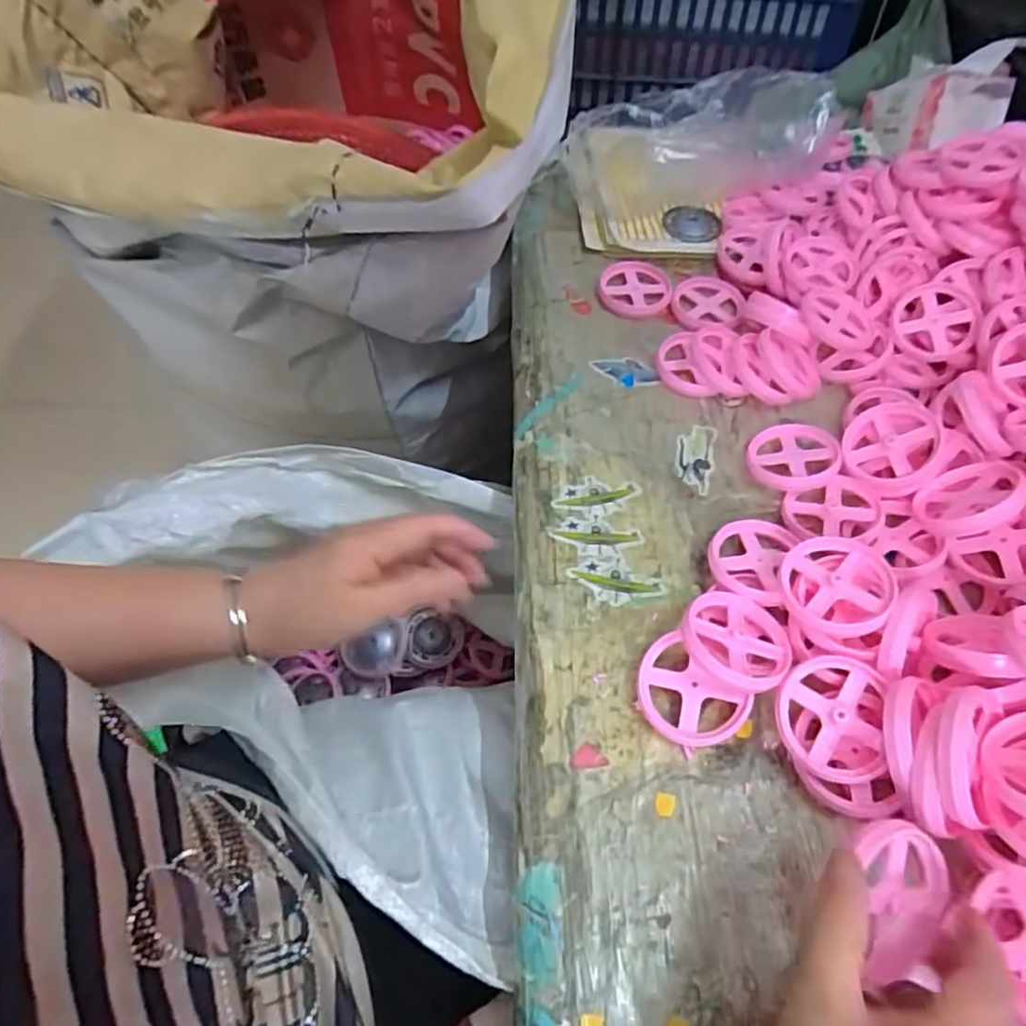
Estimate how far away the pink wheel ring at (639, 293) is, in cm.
56.7
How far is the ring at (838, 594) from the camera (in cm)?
37.3
